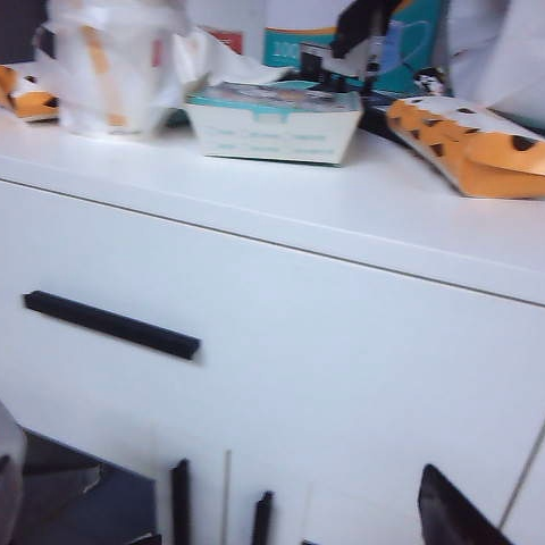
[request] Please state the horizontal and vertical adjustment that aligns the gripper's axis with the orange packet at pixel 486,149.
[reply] It's 141 millimeters to the right and 23 millimeters down.
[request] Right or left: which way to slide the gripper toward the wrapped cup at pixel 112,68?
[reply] Going by the photo, left.
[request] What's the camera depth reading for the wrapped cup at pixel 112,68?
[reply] Approximately 387 millimeters.
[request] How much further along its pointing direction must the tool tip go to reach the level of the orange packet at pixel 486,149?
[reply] Approximately 256 millimeters.
